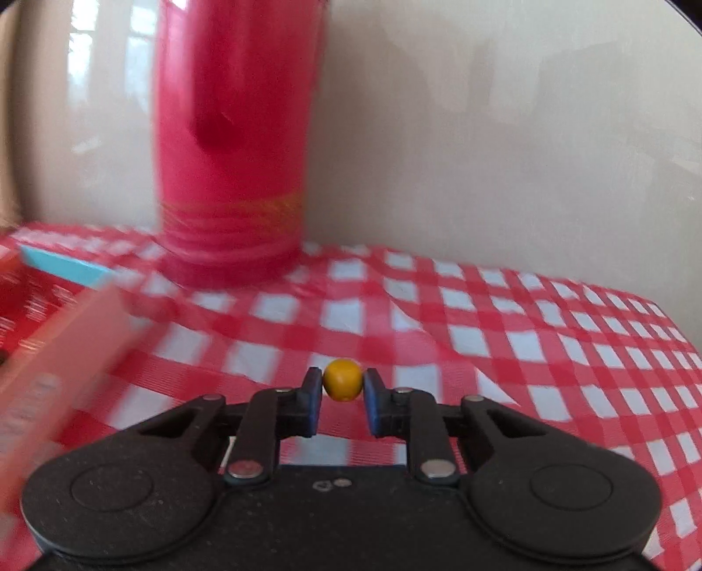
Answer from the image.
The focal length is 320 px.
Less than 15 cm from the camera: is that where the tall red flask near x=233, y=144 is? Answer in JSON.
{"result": false}
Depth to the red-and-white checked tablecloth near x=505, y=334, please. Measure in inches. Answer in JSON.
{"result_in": 10.1}
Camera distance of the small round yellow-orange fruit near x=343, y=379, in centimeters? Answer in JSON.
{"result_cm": 12.1}
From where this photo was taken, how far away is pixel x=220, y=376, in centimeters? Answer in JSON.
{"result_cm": 19.5}
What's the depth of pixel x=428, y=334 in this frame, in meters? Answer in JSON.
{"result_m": 0.238}
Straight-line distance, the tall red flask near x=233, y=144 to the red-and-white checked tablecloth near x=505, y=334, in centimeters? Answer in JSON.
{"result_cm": 27.2}
